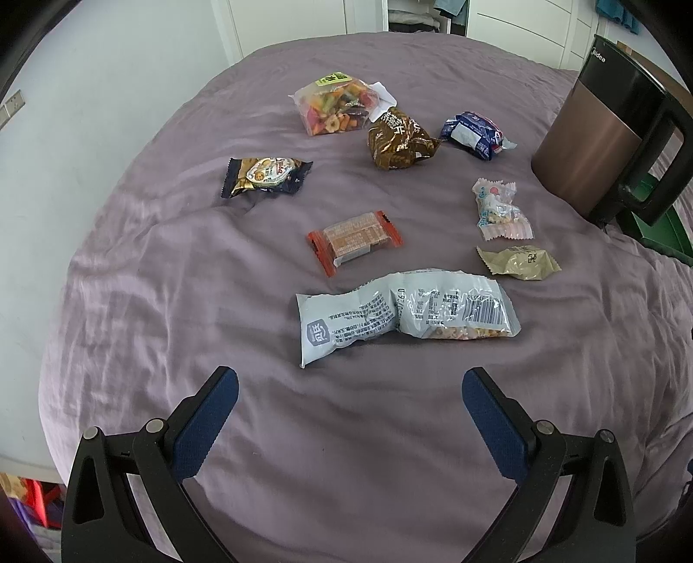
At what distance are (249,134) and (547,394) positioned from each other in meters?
0.415

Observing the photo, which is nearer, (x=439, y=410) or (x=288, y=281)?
(x=439, y=410)

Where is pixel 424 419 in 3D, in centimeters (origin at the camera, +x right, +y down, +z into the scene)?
(4.4, 7.1, 13.5)

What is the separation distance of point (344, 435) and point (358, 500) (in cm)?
4.1

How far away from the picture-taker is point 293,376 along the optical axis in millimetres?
152

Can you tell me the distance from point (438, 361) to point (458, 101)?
0.403 metres

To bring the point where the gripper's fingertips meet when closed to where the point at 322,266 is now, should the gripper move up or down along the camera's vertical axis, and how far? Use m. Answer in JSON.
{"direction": "up", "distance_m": 0.054}

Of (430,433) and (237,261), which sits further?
(237,261)

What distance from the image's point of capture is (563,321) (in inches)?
5.94

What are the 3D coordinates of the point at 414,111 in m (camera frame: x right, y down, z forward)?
(0.094, -0.248, 0.296)

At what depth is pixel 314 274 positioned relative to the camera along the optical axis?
185 millimetres

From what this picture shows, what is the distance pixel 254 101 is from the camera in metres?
0.359

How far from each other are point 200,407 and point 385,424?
0.100m

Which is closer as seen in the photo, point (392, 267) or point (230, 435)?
point (230, 435)

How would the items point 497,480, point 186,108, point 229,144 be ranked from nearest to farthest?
point 497,480 < point 229,144 < point 186,108

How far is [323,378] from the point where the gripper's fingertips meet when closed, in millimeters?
28

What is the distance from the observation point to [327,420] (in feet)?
0.455

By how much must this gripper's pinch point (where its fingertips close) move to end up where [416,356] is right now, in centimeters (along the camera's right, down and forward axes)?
(4.2, 0.3, 2.3)

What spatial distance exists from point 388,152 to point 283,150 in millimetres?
125

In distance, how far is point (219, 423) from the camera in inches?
3.40

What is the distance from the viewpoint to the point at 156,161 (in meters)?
0.304

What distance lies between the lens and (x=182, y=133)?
13.34 inches

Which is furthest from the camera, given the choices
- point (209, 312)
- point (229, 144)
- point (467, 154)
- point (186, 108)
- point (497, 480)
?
point (186, 108)

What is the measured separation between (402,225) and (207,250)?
16.0cm

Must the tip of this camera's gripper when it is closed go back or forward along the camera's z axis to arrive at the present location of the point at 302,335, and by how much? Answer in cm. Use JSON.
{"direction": "forward", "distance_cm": 2.3}

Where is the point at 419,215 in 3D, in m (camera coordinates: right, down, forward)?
(0.060, -0.064, 0.206)

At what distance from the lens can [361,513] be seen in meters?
0.111
